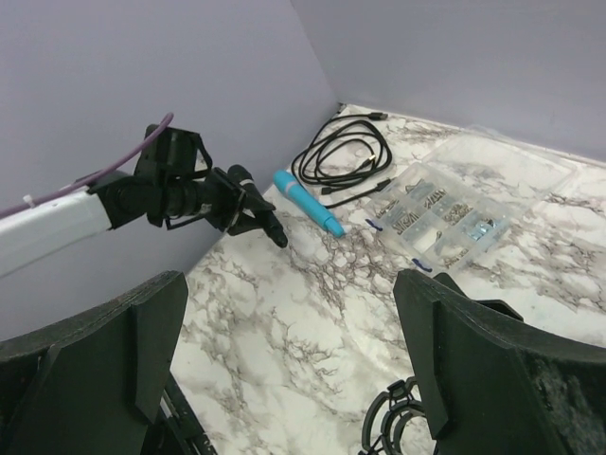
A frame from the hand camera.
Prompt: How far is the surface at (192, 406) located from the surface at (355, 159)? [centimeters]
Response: My estimate is 56.8 centimeters.

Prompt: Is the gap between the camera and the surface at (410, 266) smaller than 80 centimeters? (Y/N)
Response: Y

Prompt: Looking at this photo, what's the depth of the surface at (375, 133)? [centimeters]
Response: About 80.7 centimeters from the camera.

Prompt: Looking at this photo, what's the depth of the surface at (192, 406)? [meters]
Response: Its depth is about 0.633 meters.

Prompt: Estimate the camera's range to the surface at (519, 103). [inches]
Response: About 23.4 inches.

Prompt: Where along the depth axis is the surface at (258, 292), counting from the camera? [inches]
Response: It's 28.0 inches away.

